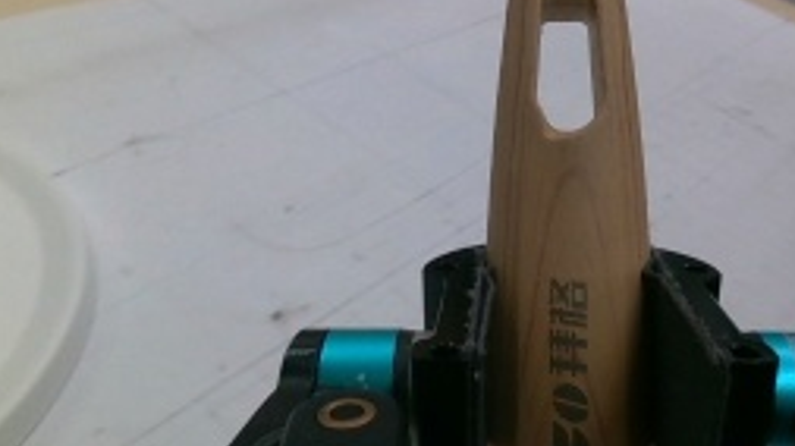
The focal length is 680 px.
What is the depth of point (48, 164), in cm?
27.3
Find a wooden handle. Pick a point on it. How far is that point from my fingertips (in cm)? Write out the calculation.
Where the fingertips would meet: pixel (557, 317), depth ≈ 11.4 cm
Wooden handle: pixel (567, 243), depth ≈ 8.0 cm
Forward = object depth - fingertip depth = 8.0 - 11.4 = -3.4 cm
Right of the fingertips ≈ -0.2 cm
Down from the fingertips ≈ -1.1 cm
Distance = sqrt(forward^2 + right^2 + down^2) = sqrt((-3.4)^2 + (-0.2)^2 + (-1.1)^2) = 3.6 cm
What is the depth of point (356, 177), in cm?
30.3
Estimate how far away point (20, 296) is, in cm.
21.5
